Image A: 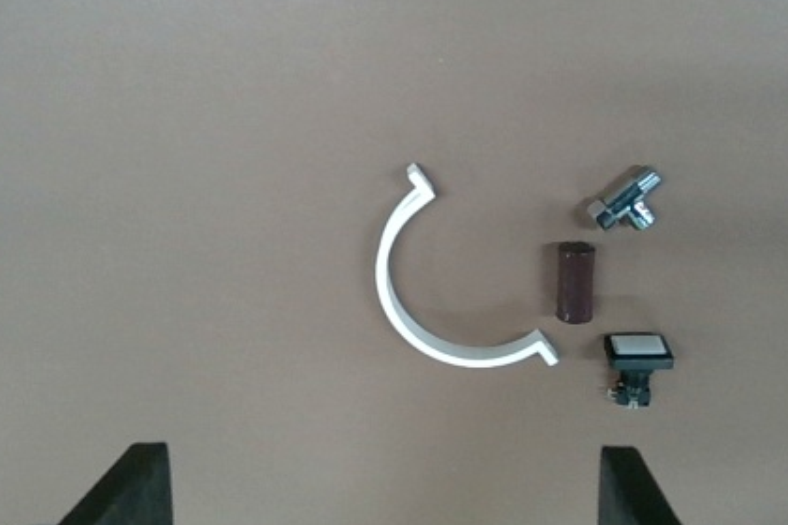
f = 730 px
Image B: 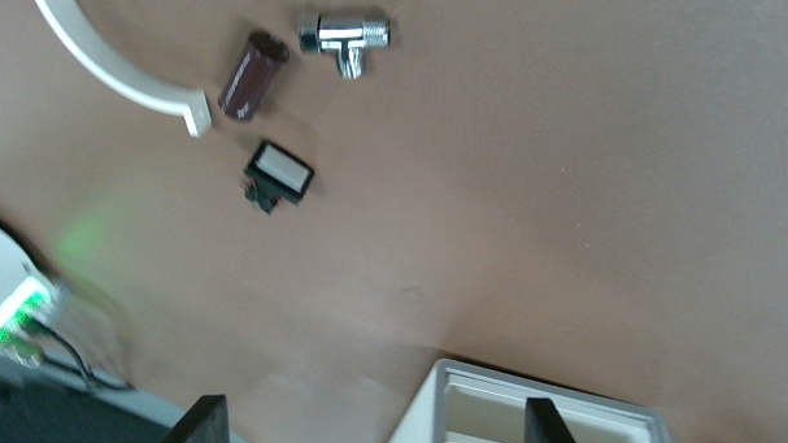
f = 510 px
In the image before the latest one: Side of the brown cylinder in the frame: right.
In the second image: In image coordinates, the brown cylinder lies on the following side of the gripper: left.
